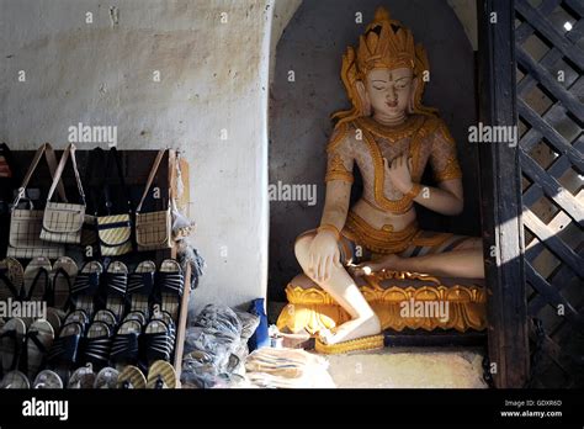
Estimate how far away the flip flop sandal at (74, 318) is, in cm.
367.0
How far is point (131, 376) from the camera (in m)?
3.383
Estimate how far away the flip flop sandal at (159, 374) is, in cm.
340.8
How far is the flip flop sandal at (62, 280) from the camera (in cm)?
385.7
